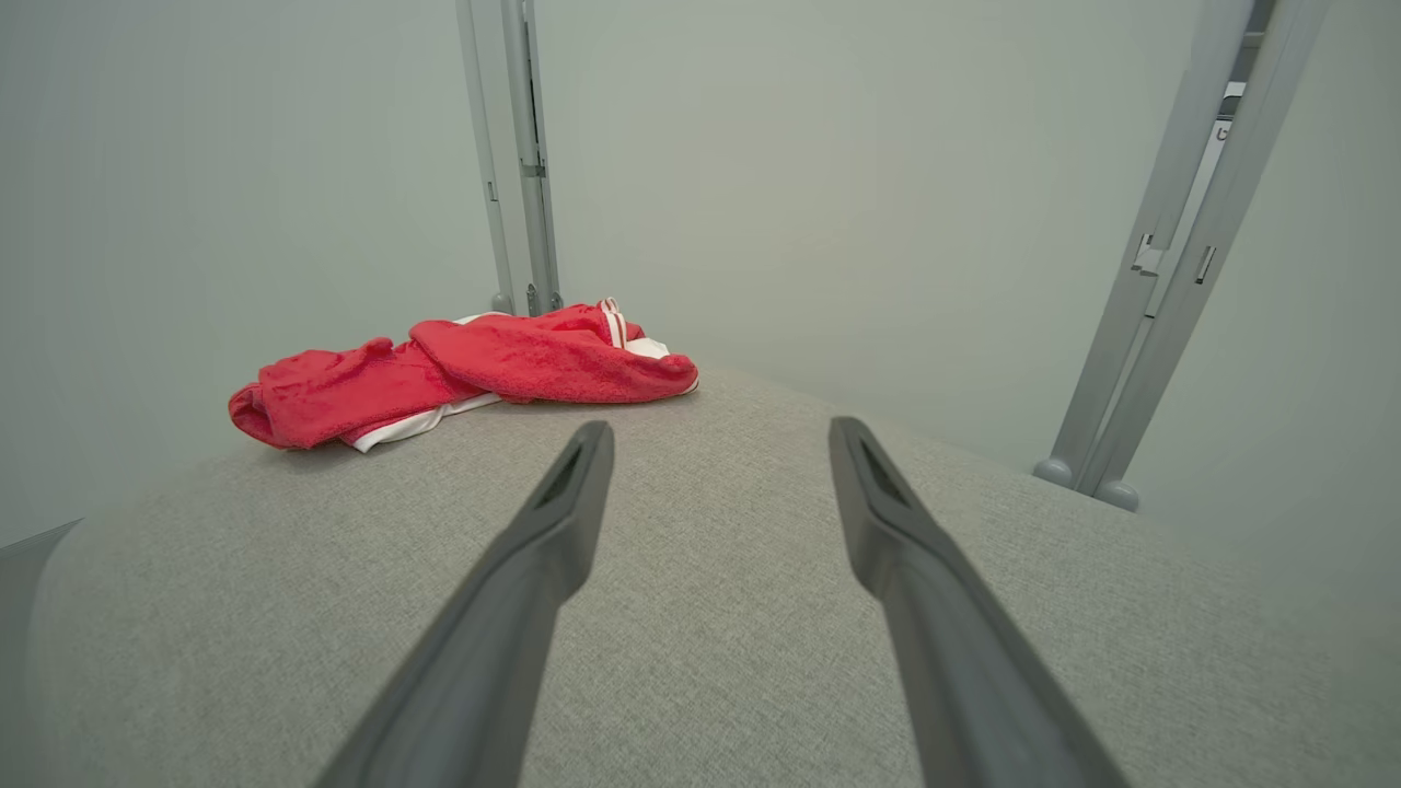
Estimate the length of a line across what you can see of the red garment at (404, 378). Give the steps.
True size: about 27.3 cm
Edges: (229, 403), (623, 349)
Size in pixels = sqrt((623 - 229)^2 + (403 - 349)^2) = 398 px
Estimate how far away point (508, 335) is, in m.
0.45
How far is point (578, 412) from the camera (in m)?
0.43
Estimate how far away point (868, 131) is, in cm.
64.7
